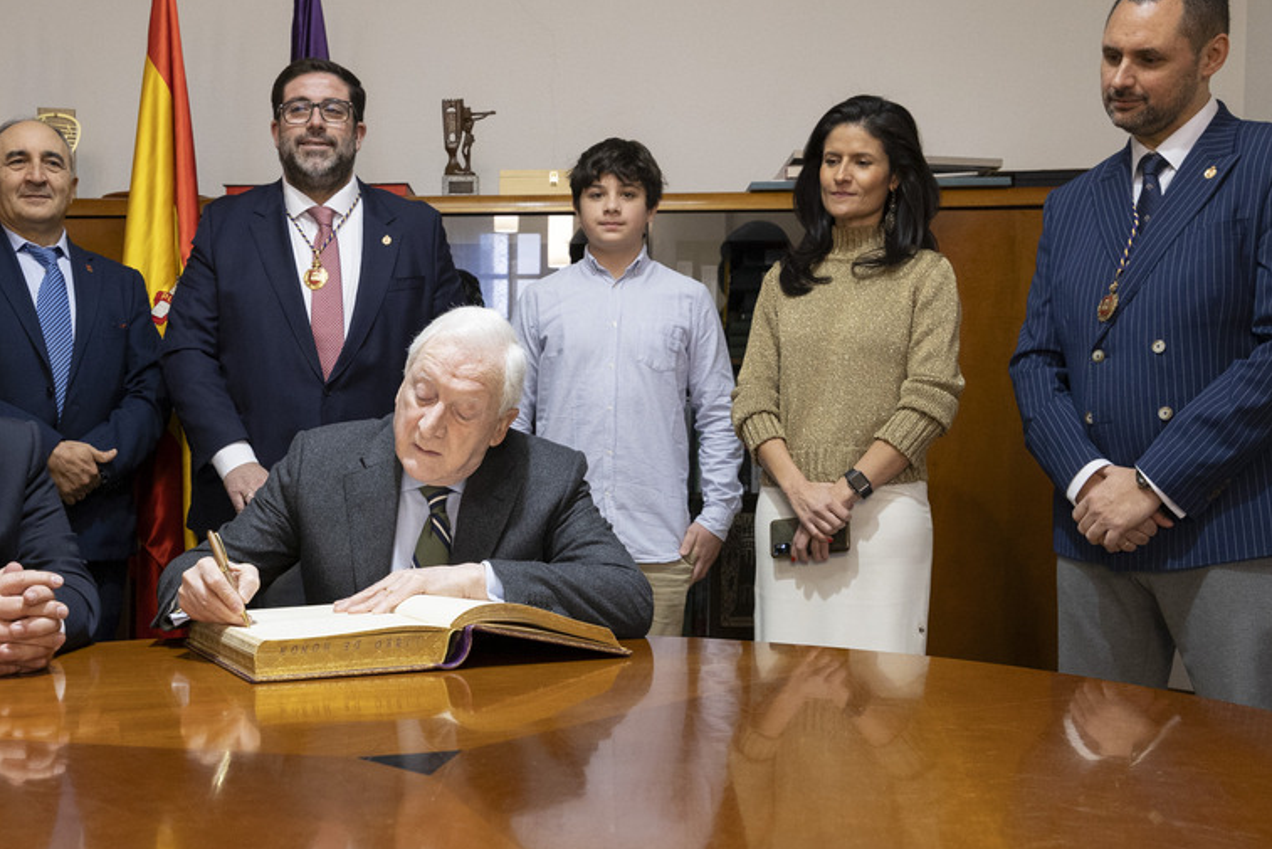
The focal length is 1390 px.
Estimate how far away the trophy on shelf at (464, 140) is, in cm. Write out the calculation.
Opposite edges: (459, 98), (459, 194)
Physical size ≈ 30.9 cm
Size in pixels = 194 - 98 = 96 px
Depth = focal length × physical size / size in pixels = 1390 × 30.9 / 96 = 447.4 cm
